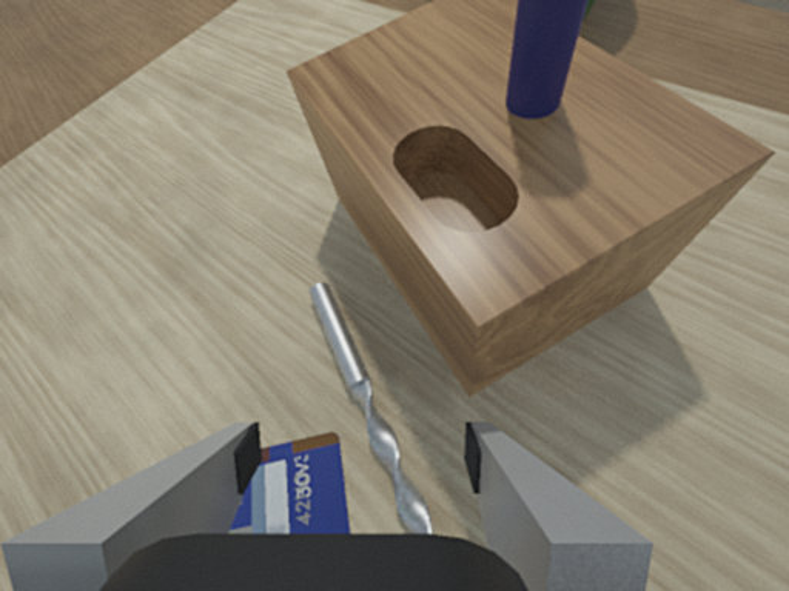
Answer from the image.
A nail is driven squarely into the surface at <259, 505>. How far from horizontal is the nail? About 90 degrees
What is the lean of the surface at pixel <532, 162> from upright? About 90 degrees
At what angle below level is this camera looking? About 61 degrees
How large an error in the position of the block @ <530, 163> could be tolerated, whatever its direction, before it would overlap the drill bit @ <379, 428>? About 26 mm
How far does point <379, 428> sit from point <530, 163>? About 101 mm
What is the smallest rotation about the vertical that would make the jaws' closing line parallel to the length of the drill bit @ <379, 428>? About 65 degrees
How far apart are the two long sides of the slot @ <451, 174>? About 24 mm
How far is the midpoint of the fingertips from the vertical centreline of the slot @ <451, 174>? About 72 mm
